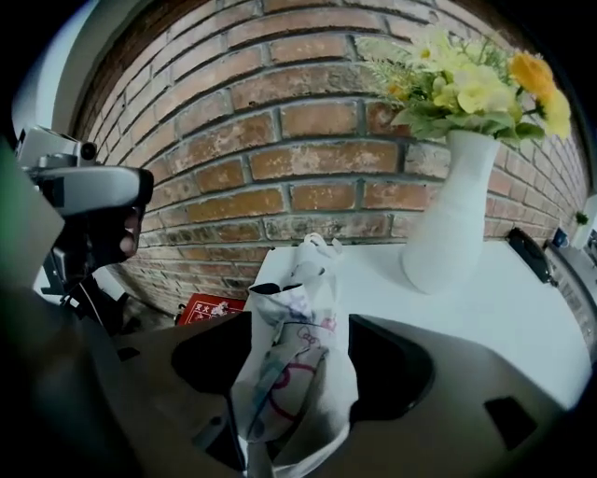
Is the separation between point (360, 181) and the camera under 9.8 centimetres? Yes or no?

No.

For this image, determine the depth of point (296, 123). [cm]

16 centimetres.

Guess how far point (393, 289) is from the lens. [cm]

17 centimetres.

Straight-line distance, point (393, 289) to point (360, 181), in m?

0.17 metres.

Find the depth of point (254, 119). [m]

0.16 metres.

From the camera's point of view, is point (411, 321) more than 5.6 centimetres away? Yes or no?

Yes.

